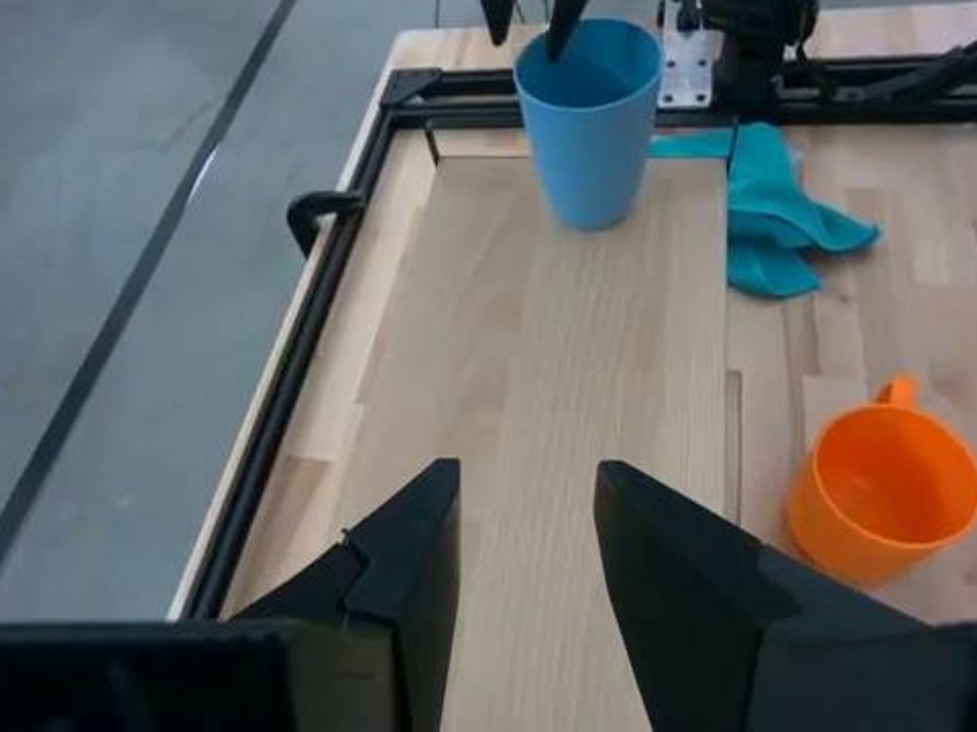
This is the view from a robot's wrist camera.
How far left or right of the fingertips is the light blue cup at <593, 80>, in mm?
About 61 mm right, I think.
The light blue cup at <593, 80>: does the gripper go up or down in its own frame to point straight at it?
It's up.
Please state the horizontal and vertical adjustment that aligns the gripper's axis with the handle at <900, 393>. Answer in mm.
It's 252 mm right and 92 mm down in the gripper's frame.
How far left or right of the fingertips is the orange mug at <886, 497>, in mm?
About 258 mm right, I think.
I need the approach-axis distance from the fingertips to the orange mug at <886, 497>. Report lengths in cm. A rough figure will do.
27 cm.
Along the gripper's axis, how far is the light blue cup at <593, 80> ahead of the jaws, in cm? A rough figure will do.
32 cm along the approach axis.
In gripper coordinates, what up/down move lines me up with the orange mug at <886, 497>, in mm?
You'd move 164 mm down.
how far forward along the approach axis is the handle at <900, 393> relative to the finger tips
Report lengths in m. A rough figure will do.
That'd be 0.28 m.
